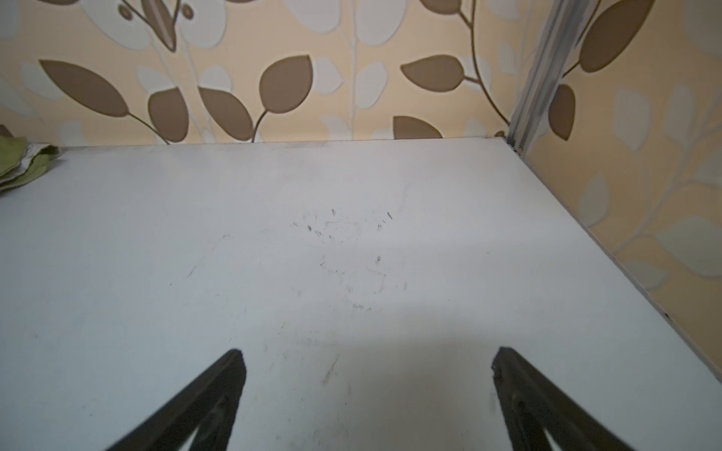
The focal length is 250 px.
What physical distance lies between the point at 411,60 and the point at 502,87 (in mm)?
172

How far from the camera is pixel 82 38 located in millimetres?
385

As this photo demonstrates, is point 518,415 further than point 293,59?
No

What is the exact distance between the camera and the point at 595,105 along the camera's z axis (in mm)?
321

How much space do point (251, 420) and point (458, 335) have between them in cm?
16.2

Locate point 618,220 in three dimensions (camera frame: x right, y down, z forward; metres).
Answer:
(0.289, 0.001, 0.295)

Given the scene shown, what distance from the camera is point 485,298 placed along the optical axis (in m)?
0.232

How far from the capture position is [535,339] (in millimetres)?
205

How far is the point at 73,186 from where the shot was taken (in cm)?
36.7

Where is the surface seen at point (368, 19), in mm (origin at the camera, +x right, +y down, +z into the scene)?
(-3, -286, 385)

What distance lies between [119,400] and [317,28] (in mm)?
458

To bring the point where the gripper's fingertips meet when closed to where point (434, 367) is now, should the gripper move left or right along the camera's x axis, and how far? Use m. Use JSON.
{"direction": "right", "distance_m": 0.050}

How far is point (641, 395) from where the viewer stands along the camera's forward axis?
6.95 inches

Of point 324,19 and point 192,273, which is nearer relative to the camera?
point 192,273

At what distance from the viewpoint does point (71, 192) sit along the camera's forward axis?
13.97 inches

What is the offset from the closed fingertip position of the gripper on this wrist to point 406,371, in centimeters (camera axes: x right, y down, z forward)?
(2.8, 5.6, 9.6)

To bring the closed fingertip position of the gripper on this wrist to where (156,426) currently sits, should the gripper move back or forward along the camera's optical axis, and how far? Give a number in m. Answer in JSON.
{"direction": "back", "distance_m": 0.035}

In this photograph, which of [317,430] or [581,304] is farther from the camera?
[581,304]

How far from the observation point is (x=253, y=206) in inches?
13.04

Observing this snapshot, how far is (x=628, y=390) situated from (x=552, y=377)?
49 millimetres

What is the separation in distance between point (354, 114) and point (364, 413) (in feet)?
1.409

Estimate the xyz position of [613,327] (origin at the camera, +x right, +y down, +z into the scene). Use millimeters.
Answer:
(204, 85, 212)

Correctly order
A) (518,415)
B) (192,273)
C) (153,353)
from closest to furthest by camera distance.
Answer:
1. (518,415)
2. (153,353)
3. (192,273)

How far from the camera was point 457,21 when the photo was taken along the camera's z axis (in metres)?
0.391

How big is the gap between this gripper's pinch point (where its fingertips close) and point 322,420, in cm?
11.0

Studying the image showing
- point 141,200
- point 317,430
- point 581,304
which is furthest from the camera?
point 141,200

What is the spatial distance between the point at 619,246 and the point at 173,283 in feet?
1.583
